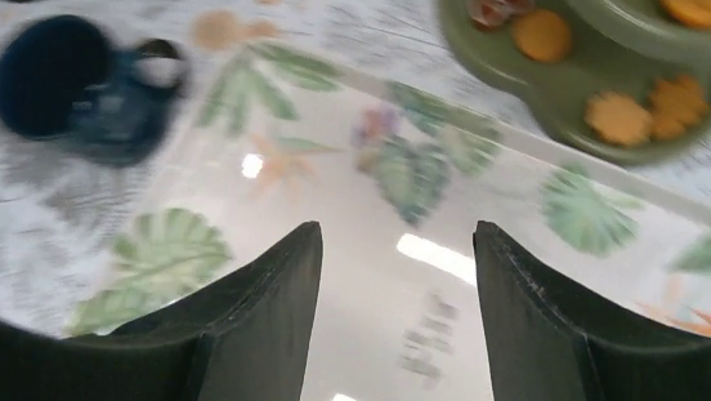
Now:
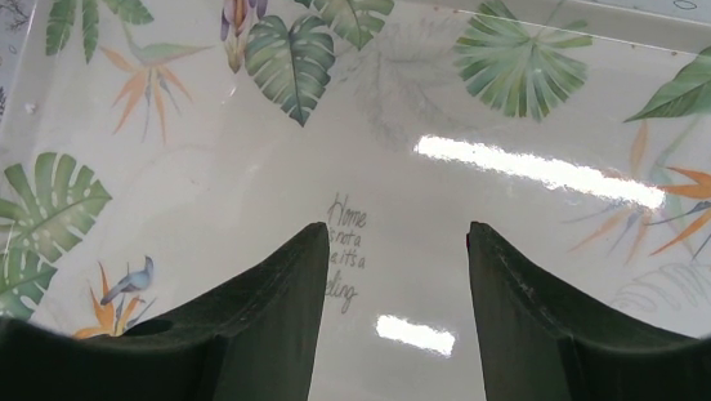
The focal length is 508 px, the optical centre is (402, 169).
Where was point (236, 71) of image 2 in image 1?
[362, 174]
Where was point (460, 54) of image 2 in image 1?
[545, 197]
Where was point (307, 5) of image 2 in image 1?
[431, 136]
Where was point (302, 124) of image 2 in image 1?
[413, 227]
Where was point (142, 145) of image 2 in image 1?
[270, 218]
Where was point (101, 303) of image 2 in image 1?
hidden
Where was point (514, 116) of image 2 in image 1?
[581, 251]
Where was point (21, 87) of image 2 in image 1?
[173, 149]
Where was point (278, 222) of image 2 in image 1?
[381, 304]
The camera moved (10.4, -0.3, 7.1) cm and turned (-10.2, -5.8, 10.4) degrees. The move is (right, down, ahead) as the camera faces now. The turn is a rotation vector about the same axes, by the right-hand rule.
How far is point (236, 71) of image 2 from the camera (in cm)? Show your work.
Match in image 1: (362, 174)
Lens distortion: small
Without the rotation = (362, 174) rotated by (10.2, 5.8, -10.4) degrees = (406, 86)
Disparity in x = 406 − 236 = 170 px
Pixels from centre = 406 − 402 = 4 px
Depth = (focal length × move right − pixels from centre × move ahead) / disparity = (508 × 10.4 − 4 × 7.1) / 170 = (5283.2 − 28.4) / 170 = 5254.8 / 170 = 30.9 cm
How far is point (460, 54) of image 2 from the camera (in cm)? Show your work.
Match in image 1: (545, 197)
Lens distortion: small
Without the rotation = (545, 197) rotated by (10.2, 5.8, -10.4) degrees = (599, 74)
Disparity in x = 599 − 460 = 139 px
Pixels from centre = 599 − 402 = 197 px
Depth = (focal length × move right − pixels from centre × move ahead) / disparity = (508 × 10.4 − 197 × 7.1) / 139 = (5283.2 − 1398.7) / 139 = 3884.5 / 139 = 27.9 cm
